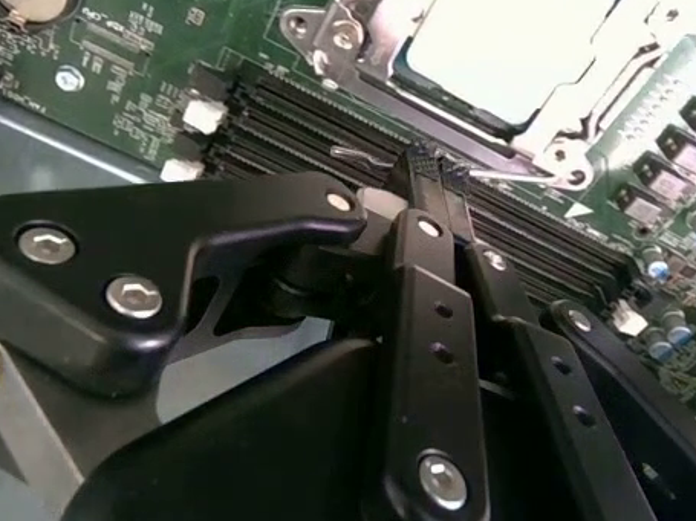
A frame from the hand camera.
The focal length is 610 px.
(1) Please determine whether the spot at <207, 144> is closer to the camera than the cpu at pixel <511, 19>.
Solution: No.
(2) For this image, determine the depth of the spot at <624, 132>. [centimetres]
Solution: 17.1 centimetres.
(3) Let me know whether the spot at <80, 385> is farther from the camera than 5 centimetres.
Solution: Yes.
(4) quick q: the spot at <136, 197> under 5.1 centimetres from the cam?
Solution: No.
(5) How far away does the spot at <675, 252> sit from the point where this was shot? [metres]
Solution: 0.195 metres.
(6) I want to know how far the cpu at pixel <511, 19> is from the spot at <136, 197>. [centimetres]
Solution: 10.6 centimetres.
